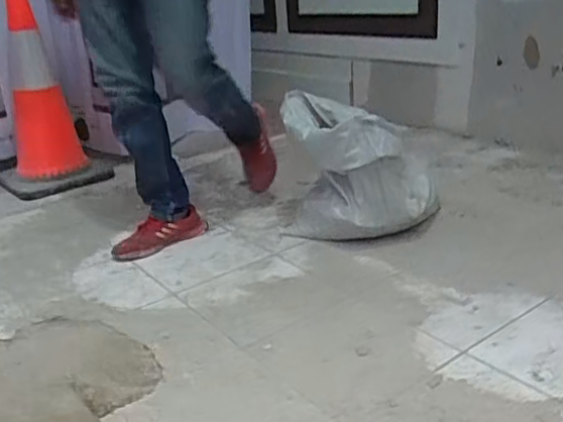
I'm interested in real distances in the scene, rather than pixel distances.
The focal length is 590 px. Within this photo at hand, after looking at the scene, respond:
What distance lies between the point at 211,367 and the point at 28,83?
65.82 inches

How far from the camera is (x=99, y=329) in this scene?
4.221ft

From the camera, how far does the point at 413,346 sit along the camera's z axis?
1.16 metres

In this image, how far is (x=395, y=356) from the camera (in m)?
1.14

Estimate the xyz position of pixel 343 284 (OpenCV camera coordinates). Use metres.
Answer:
(0.149, 0.176, 1.426)

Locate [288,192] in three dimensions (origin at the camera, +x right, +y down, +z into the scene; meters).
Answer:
(0.022, -0.063, 1.993)

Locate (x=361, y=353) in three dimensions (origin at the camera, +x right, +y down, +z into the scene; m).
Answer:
(0.156, 0.278, 1.155)

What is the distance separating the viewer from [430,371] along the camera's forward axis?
42.79 inches

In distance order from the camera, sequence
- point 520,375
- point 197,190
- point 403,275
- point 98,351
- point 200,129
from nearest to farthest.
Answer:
point 520,375
point 98,351
point 403,275
point 197,190
point 200,129

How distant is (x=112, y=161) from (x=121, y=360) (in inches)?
59.79

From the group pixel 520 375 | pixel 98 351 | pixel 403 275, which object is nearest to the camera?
pixel 520 375

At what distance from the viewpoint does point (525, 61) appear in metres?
2.26

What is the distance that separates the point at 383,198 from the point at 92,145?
5.296 ft

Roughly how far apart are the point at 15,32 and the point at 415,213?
1489 millimetres

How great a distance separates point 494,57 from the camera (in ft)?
7.89

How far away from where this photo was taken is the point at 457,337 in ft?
3.85

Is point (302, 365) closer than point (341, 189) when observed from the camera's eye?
Yes

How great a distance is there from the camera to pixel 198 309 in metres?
1.36

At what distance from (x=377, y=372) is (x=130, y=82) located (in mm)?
1081

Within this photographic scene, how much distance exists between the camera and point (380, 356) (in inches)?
45.01

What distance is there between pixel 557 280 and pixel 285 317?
635 mm

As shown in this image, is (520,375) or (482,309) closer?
(520,375)
